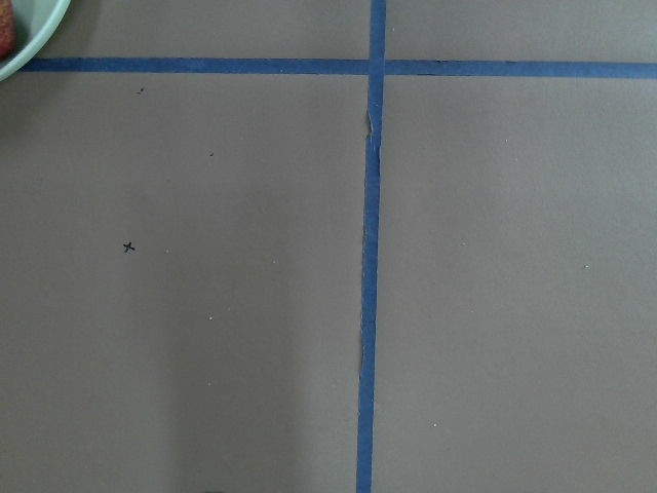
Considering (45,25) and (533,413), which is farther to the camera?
(533,413)

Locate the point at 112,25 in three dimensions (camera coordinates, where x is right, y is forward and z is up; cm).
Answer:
(-14.9, 32.4, 15.0)

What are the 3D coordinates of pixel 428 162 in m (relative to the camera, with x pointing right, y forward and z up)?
(0.066, 0.319, 0.055)

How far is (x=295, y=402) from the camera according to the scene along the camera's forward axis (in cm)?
32.8

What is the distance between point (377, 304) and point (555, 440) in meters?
0.153

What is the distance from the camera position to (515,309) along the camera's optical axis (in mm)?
321

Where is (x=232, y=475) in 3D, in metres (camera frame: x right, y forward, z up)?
(-0.068, 0.331, -0.160)

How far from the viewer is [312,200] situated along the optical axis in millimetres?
323

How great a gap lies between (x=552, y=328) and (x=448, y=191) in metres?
0.116

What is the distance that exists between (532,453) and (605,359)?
0.080 metres

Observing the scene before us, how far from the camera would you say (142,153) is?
1.069 ft

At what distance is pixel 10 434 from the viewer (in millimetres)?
335

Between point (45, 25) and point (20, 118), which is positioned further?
point (20, 118)

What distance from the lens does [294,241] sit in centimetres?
32.4

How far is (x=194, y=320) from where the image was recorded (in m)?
0.328

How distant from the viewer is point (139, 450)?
0.332 m

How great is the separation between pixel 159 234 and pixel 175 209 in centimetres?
2.1

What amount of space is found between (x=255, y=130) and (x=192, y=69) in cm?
6.0

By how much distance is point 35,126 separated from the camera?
1.074ft

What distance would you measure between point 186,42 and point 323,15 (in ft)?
0.312
